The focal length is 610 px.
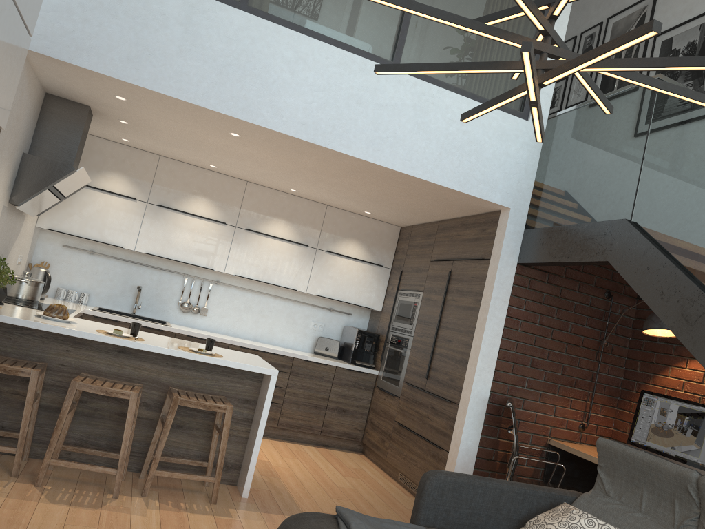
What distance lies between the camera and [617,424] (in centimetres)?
494

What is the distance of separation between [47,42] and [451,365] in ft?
11.9

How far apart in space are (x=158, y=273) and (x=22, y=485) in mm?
3014

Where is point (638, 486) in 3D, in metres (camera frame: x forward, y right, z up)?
(3.03, 1.42, -1.10)

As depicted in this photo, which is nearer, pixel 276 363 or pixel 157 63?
pixel 157 63

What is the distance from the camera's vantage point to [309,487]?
15.0 ft

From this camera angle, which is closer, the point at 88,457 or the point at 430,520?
the point at 430,520

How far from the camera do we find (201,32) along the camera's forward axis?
3.94 m

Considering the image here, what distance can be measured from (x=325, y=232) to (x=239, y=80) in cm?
255

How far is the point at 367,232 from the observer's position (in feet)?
21.4

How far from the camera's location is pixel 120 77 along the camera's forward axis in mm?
3773

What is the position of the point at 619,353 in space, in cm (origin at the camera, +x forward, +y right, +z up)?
(501, 219, -73)

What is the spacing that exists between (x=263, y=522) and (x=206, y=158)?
10.5 feet

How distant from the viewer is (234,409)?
420cm

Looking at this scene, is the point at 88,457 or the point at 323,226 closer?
the point at 88,457

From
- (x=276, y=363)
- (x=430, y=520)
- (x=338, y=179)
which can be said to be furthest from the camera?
(x=276, y=363)

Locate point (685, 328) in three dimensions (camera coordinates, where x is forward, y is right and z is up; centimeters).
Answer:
(314, 171, -33)

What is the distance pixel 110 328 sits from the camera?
425cm

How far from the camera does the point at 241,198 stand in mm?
6086

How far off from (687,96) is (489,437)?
3354 mm

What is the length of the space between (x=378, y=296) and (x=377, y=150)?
2506 millimetres

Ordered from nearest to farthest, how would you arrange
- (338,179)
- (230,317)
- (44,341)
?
1. (44,341)
2. (338,179)
3. (230,317)

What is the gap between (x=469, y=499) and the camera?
3067 millimetres
